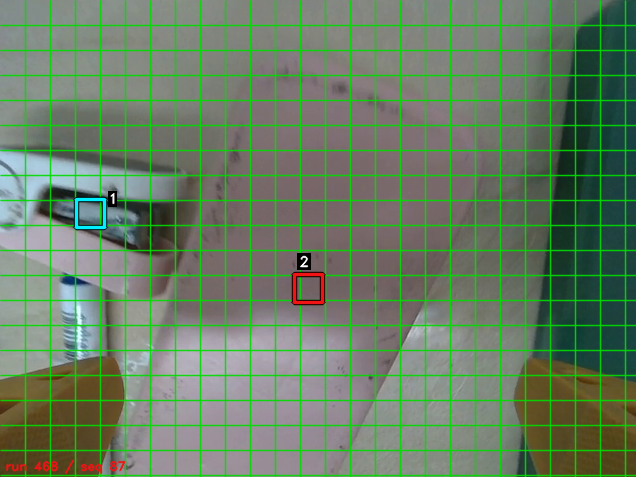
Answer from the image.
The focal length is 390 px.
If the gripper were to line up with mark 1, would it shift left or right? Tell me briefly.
left
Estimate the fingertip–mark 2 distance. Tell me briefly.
About 1.0 inches.
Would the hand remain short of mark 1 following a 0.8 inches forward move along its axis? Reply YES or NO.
YES
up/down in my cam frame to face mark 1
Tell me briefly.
Looks like up.
